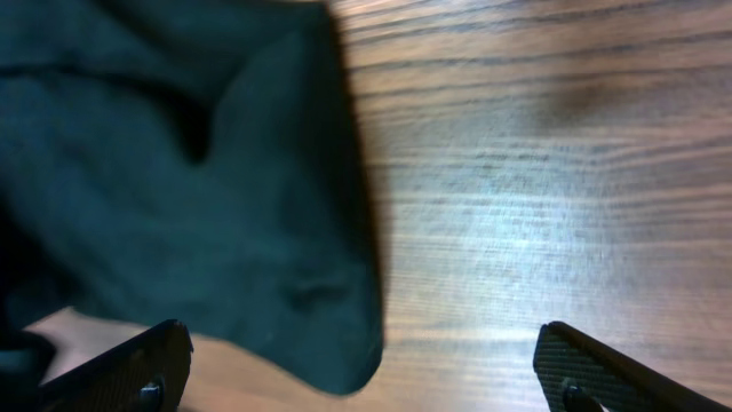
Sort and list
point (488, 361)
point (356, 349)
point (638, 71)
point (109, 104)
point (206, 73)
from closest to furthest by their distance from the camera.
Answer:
point (638, 71) → point (206, 73) → point (109, 104) → point (488, 361) → point (356, 349)

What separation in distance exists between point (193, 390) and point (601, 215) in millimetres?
385

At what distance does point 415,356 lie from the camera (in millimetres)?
208

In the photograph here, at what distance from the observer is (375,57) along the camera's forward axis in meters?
0.13

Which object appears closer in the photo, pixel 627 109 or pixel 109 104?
pixel 627 109

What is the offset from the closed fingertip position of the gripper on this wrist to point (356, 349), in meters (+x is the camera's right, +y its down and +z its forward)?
(-0.004, 0.049, 0.119)

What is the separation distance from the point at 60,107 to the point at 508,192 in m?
0.21

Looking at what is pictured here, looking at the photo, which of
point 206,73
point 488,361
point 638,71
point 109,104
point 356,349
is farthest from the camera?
point 356,349

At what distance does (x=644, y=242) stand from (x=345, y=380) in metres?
0.18

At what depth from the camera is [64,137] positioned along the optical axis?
193 millimetres

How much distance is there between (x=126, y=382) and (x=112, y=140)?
5.88 inches

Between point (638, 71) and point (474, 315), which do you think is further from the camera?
point (474, 315)

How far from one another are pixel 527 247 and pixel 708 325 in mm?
70

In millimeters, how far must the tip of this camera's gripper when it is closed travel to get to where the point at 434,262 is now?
79

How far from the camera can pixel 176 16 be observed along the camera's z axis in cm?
13.9

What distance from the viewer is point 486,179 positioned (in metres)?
0.14

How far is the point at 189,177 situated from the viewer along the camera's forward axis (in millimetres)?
172

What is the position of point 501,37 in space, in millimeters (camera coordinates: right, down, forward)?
(41, -50, 109)

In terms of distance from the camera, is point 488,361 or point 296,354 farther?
point 296,354

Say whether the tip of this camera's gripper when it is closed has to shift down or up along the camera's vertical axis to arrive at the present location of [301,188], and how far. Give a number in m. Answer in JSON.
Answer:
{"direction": "up", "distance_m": 0.042}

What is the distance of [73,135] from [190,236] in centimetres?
7.8

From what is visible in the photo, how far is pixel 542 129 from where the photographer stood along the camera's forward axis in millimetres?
119

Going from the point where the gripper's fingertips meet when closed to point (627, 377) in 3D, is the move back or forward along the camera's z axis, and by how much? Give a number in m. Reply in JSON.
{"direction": "back", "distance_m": 0.031}

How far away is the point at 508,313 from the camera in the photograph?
167 mm

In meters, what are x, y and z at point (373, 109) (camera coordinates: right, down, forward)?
(0.004, -0.035, 0.136)

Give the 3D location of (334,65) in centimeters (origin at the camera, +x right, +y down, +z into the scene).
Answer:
(-1.0, -4.9, 13.1)

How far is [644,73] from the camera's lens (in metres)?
0.10
